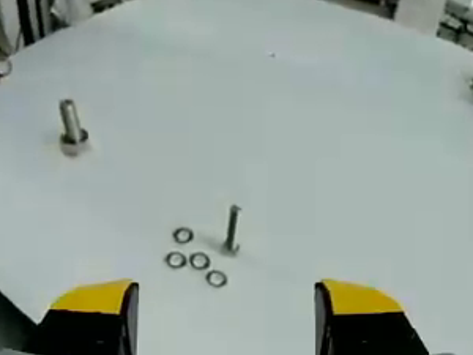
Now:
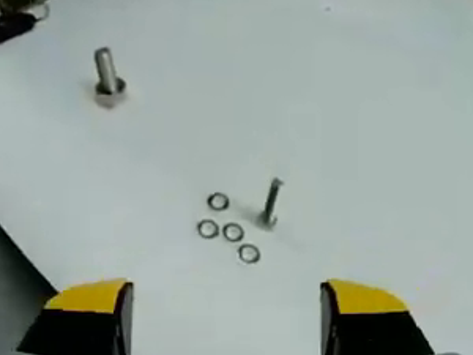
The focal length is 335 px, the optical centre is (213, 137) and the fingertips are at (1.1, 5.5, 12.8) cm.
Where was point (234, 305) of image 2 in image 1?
[208, 326]
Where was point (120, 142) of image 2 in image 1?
[86, 187]
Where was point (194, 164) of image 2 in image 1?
[157, 203]
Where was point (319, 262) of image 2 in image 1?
[284, 280]
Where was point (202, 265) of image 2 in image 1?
[173, 293]
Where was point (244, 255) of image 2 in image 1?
[212, 280]
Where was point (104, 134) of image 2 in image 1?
[70, 181]
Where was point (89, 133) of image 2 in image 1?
[55, 180]
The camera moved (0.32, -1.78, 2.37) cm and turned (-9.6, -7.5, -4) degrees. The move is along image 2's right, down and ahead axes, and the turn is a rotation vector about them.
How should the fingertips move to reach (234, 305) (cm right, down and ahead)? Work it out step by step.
In image 1: (208, 326)
Lens distortion: too large to triangulate
Depth ~ 23.1 cm
Right of the camera ~ 1.6 cm
Down from the camera ~ 12.8 cm
Offset = (right, down, depth) - fingertips = (1.6, 12.8, 23.1) - (1.1, 5.5, 12.8) = (0.5, 7.3, 10.3) cm
If I closed now, would that point be between the fingertips? no
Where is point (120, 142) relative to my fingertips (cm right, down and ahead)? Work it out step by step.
In image 1: (86, 187)
Lens distortion: too large to triangulate
Depth ~ 33.6 cm
Right of the camera ~ -9.5 cm
Down from the camera ~ 0.6 cm
Offset = (right, down, depth) - fingertips = (-9.5, 0.6, 33.6) - (1.1, 5.5, 12.8) = (-10.6, -4.9, 20.8) cm
If I closed now, would that point be between the fingertips? no
